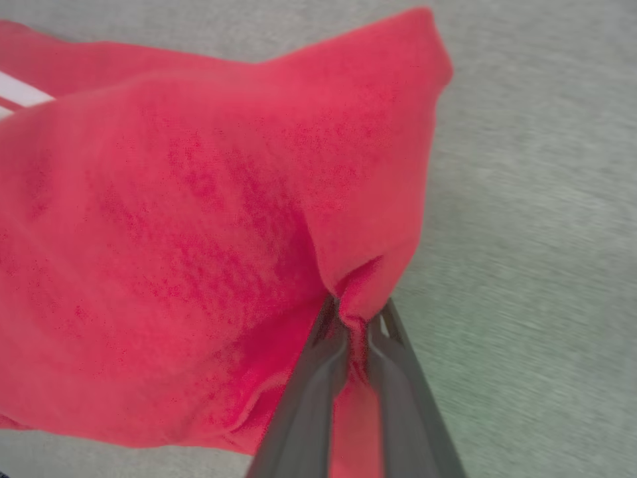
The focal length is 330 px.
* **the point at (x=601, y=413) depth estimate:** 11 centimetres
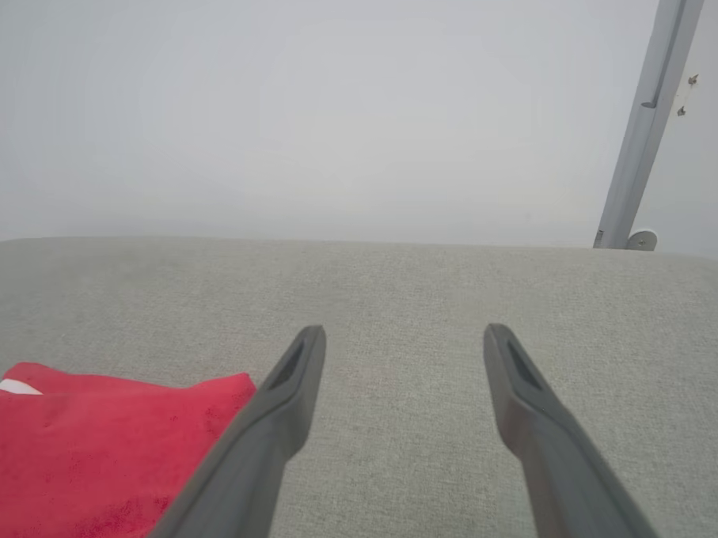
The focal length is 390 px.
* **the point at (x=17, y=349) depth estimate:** 39 centimetres
